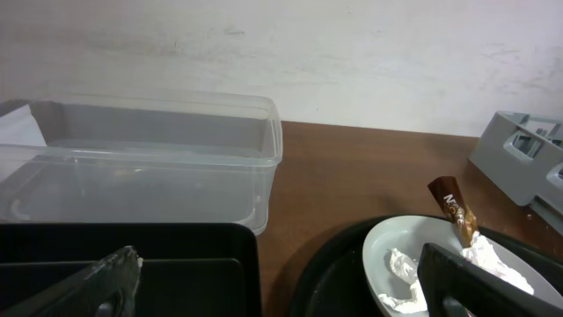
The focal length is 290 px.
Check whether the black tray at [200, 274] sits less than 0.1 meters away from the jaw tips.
No
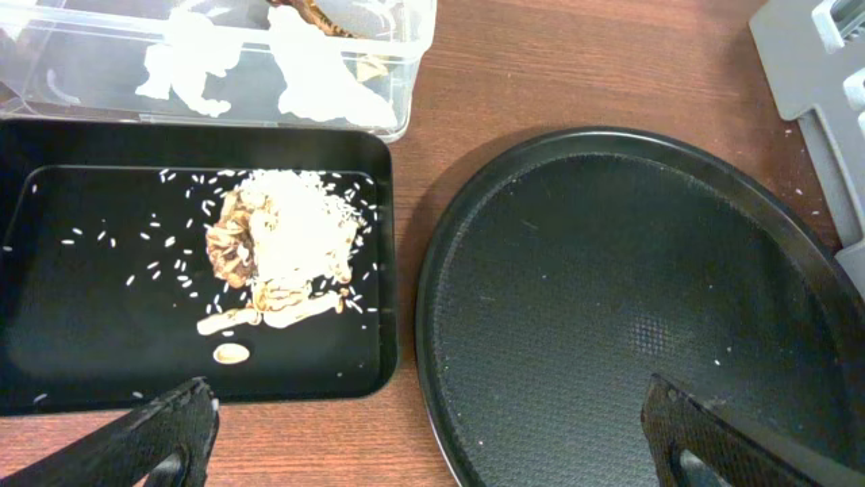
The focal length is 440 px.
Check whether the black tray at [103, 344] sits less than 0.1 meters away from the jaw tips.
No
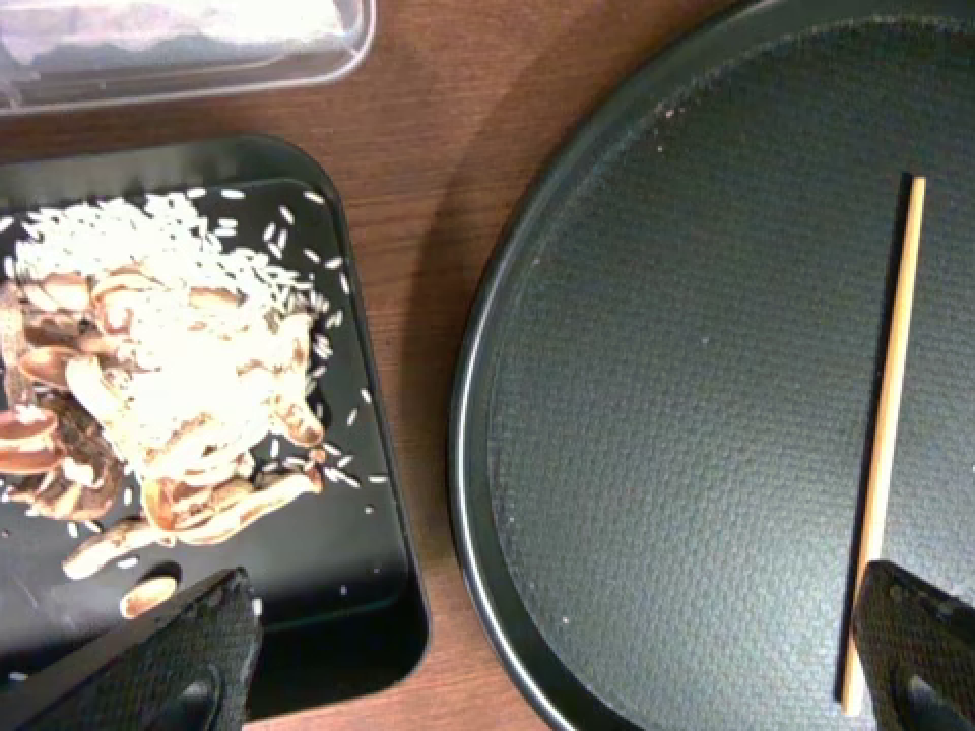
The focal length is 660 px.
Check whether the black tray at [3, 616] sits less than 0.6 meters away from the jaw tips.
Yes
